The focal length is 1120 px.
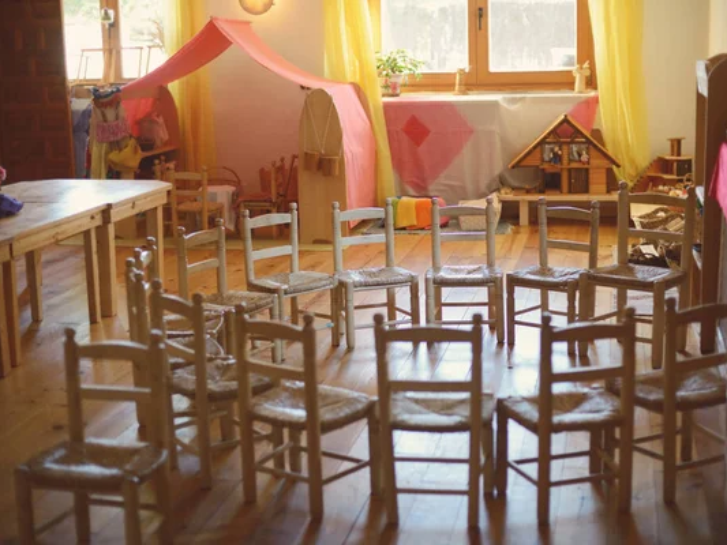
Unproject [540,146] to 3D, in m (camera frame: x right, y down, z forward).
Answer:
(1.35, -0.96, 8.49)

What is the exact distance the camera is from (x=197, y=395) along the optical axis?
12.0ft

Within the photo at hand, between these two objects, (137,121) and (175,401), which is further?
(137,121)

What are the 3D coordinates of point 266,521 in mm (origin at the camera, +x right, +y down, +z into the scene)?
(-302, 777, 3499)

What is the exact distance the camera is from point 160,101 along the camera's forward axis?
29.3 feet

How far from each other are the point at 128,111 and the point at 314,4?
171cm

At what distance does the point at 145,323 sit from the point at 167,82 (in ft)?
15.6

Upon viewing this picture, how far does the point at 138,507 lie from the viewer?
3.11m

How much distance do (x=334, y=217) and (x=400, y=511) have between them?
86.1 inches

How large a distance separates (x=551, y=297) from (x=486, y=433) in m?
2.78

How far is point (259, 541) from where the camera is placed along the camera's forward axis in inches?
132

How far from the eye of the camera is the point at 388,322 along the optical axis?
5.55 meters

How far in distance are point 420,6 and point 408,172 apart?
1.38m

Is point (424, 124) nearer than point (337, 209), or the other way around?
point (337, 209)

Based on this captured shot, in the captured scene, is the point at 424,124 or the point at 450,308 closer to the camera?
the point at 450,308

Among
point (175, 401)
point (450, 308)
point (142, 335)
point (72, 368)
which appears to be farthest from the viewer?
point (450, 308)

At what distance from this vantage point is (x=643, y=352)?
519 centimetres

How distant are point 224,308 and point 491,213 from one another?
1409mm

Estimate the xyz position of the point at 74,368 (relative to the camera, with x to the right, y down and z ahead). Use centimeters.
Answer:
(-84, 28, 325)

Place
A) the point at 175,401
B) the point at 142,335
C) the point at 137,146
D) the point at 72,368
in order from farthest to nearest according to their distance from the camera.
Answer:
1. the point at 137,146
2. the point at 175,401
3. the point at 142,335
4. the point at 72,368

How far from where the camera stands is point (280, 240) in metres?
8.27

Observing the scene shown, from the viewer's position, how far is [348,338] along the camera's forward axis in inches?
212

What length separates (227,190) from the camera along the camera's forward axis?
8370 millimetres
